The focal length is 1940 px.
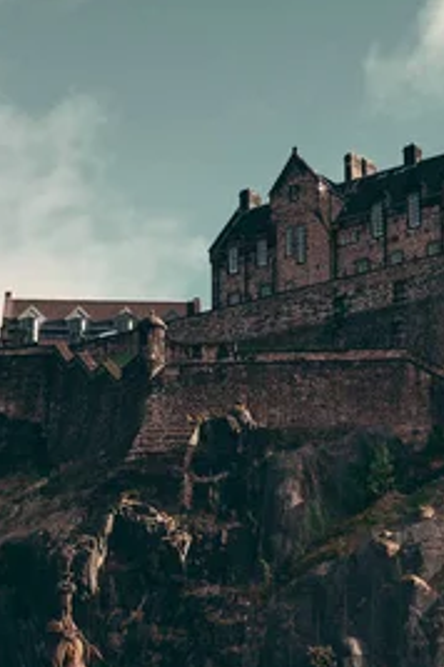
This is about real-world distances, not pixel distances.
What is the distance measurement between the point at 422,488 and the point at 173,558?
402 inches

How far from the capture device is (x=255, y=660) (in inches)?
2803

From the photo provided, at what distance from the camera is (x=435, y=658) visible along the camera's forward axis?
68674 mm

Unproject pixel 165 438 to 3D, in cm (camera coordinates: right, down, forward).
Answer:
(-230, 432, 8007)

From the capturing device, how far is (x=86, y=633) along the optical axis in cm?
7411

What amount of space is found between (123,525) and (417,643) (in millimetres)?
13471

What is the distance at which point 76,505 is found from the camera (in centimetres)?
7914

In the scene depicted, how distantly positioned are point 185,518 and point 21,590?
707 centimetres

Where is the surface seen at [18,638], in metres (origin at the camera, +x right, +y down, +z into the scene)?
(-7.90, 11.85, 75.85)

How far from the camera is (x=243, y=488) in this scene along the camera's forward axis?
255 ft

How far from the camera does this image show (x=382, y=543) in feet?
240

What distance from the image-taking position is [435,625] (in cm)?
6956

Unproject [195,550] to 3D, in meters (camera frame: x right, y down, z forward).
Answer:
(-1.02, 8.46, 75.65)

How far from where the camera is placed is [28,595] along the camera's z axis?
76545mm

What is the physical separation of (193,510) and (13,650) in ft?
29.0

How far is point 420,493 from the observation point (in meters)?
76.0

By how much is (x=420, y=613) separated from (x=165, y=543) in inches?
432

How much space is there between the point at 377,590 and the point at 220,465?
9838mm
